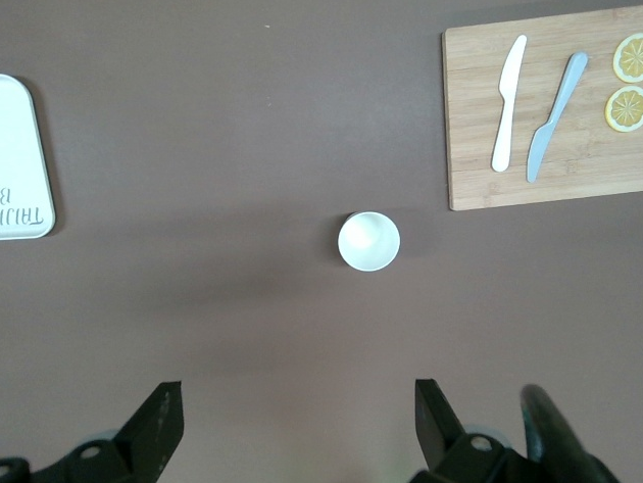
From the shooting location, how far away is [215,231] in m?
0.573

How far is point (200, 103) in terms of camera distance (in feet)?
1.762

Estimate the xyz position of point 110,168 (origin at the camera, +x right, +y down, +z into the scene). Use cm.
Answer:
(-29.6, -10.2, 55.4)

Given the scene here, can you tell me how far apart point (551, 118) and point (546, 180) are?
0.082 m

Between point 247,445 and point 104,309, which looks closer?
point 104,309

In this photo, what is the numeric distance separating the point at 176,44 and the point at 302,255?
33.2cm

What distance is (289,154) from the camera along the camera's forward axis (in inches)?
21.72

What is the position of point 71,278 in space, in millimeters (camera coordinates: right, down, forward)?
(-371, 55, 586)

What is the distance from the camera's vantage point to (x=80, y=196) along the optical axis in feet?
1.842

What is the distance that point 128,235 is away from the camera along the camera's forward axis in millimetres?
573

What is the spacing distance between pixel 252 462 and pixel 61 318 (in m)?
0.379

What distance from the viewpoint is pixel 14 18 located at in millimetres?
514

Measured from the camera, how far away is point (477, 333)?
60.5 cm

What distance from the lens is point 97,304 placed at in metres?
0.594

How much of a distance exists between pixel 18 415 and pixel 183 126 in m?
0.534

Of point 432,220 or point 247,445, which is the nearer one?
point 432,220

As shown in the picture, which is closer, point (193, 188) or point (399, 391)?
point (193, 188)

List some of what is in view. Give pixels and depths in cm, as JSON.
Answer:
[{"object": "wooden cutting board", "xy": [577, 168], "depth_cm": 54.0}]
